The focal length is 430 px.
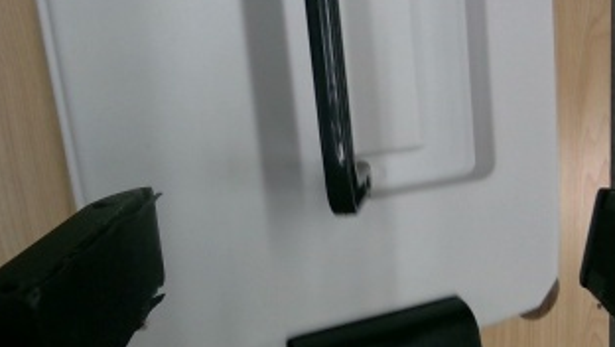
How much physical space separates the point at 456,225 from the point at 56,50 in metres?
0.142

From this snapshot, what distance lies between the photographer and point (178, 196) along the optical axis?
0.134 metres

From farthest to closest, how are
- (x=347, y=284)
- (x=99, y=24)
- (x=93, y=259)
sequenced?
(x=347, y=284) → (x=99, y=24) → (x=93, y=259)

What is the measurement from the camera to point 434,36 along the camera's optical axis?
15.7 centimetres

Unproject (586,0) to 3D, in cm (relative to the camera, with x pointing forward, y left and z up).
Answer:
(33.8, -23.1, 14.3)

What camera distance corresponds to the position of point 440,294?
0.519ft

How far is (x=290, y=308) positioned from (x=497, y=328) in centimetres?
27.3

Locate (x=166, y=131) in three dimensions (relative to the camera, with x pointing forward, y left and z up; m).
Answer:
(0.132, 0.042, 0.013)

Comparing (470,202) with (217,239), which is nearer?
(217,239)

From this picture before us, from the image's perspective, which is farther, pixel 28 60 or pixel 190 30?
pixel 28 60

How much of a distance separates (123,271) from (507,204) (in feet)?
0.455

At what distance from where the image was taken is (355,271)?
14.9 cm

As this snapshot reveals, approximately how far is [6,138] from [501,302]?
0.266 meters

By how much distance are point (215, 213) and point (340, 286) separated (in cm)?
4.9

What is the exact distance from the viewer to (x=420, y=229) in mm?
154

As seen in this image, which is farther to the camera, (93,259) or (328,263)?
(328,263)

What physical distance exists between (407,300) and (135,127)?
0.109 metres

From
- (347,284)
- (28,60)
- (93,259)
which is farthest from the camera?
(28,60)

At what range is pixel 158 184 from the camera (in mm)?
133

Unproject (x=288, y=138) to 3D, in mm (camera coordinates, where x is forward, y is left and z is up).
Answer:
(139, 6, 11)

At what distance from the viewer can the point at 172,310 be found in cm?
13.7

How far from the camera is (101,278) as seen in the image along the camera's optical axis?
0.071 meters

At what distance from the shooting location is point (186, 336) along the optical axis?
13.9 centimetres
